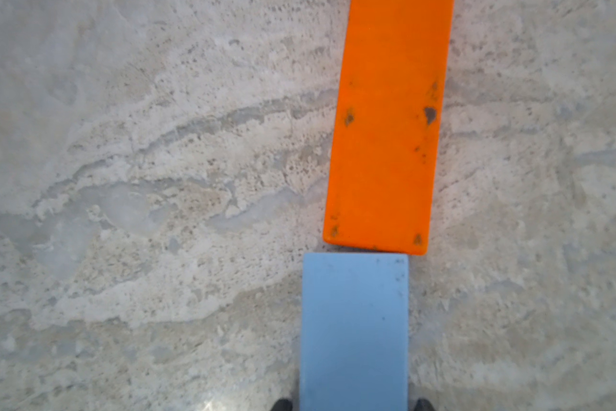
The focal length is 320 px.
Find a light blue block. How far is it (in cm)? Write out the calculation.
Location: (354, 285)
Edges: (299, 376), (407, 378)
Size in pixels = √((407 - 299)² + (378 - 376)²) = 108 px
Actual size ≈ 2.8 cm
Depth = focal length · actual size / size in pixels = 320 · 2.8 / 108 = 8.3 cm
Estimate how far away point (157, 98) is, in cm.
10.5
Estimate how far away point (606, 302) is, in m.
0.098
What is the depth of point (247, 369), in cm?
10.0
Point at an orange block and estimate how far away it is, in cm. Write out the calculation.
Location: (398, 29)
Edges: (339, 90), (441, 101)
Size in pixels = √((441 - 339)² + (101 - 90)²) = 103 px
Actual size ≈ 2.8 cm
Depth = focal length · actual size / size in pixels = 320 · 2.8 / 103 = 8.7 cm
